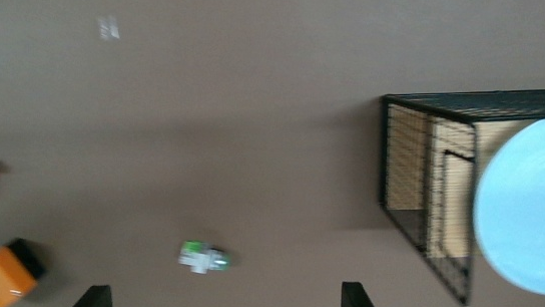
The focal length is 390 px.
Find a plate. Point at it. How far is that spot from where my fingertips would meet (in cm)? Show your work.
Where the fingertips would meet: pixel (229, 292), depth ≈ 16.4 cm
Plate: pixel (523, 194), depth ≈ 37.8 cm
Forward = object depth − fingertip depth = 37.8 − 16.4 = 21.4 cm
Right of the fingertips ≈ 27.5 cm
Down from the fingertips ≈ -1.5 cm
Total distance = √(forward² + right² + down²) = √(21.4² + 27.5² + (-1.5)²) = 34.9 cm
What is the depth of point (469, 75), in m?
0.509
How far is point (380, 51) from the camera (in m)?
0.507
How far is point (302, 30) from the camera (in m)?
0.506
